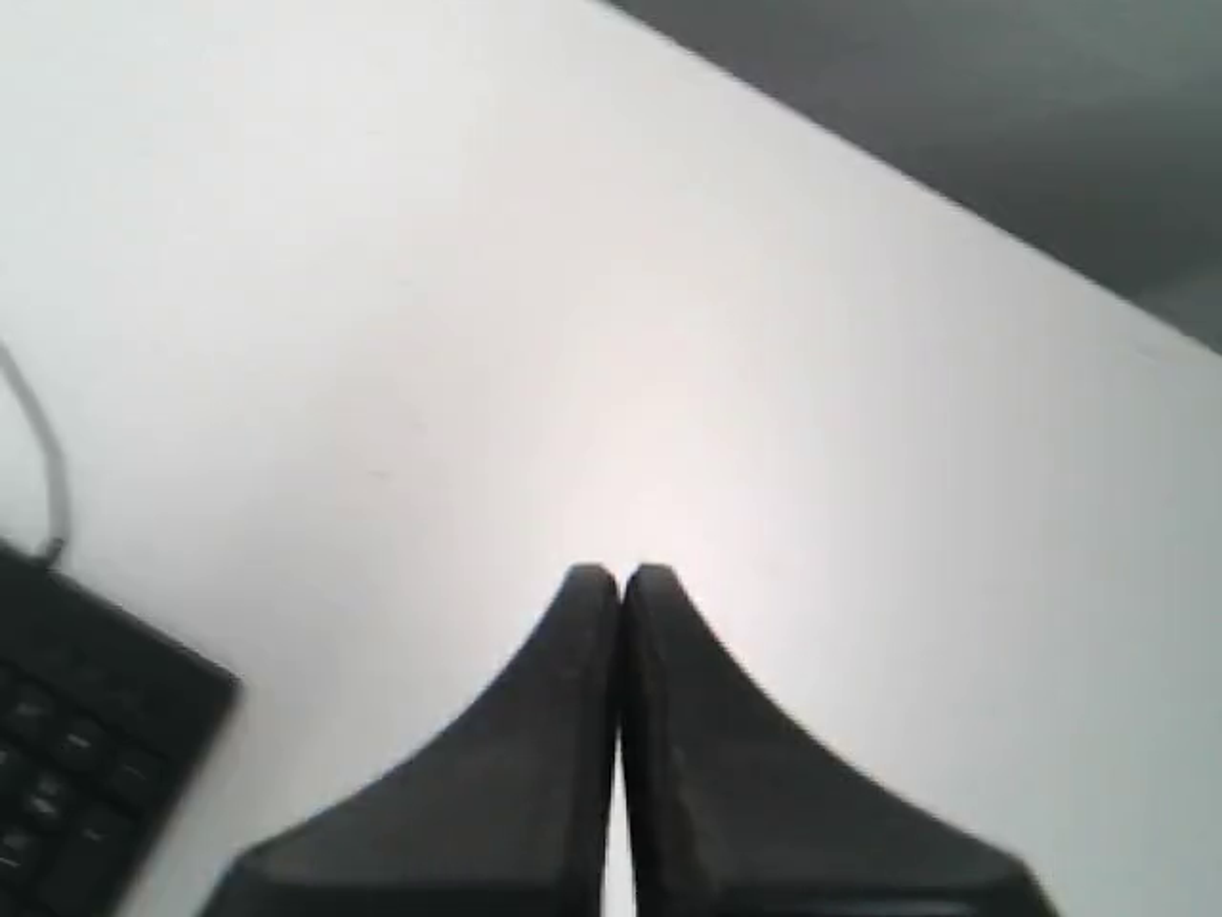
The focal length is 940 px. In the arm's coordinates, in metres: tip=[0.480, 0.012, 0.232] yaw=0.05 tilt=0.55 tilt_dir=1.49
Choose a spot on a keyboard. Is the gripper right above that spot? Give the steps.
Keyboard: at (111, 711)
Going straight down, the gripper lands at: (547, 626)
Error right in the image ~ -0.146 m
Error up in the image ~ -0.028 m
Image right, in the arm's axes = (cos(yaw), sin(yaw)) = (cos(0.05), sin(0.05)) = (0.999, 0.050)
Image up, in the arm's axes = (-sin(yaw), cos(yaw)) = (-0.050, 0.999)
Move = error right * image right + error up * image up = -0.146 * (0.999, 0.050) + (-0.028) * (-0.050, 0.999) = (-0.144, -0.035) m
New position = tip + move = (0.480, 0.012) + (-0.144, -0.035) = (0.336, -0.023) m
Length of the move = sqrt((-0.144)**2 + (-0.035)**2) = 0.148 m
Lined up (within 0.02 m)? 0.148 >= 0.02, so no
